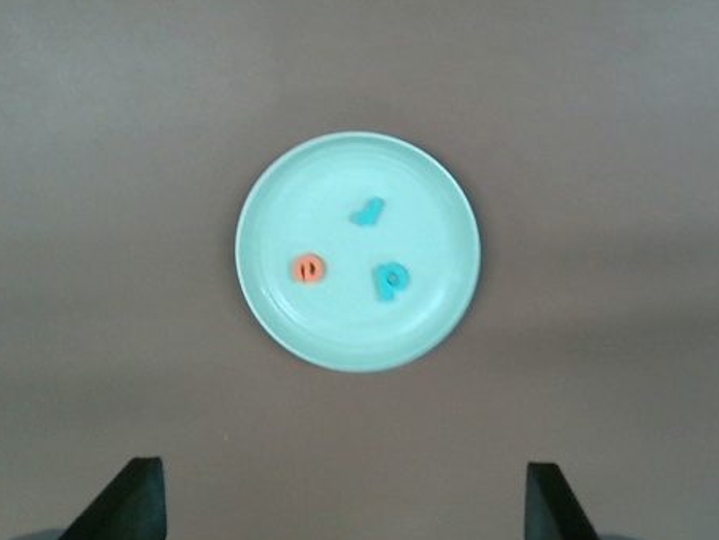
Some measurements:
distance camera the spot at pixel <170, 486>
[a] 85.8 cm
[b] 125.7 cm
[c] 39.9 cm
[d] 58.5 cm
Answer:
[d]
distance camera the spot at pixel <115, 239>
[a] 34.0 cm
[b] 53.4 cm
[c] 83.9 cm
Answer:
[b]
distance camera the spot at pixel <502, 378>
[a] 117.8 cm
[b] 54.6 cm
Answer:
[b]
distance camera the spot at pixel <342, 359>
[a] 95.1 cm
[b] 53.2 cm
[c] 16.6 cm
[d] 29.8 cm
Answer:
[b]
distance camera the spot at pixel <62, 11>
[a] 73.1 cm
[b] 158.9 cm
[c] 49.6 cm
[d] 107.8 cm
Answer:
[c]
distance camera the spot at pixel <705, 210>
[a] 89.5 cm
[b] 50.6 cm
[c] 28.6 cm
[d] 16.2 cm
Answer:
[b]
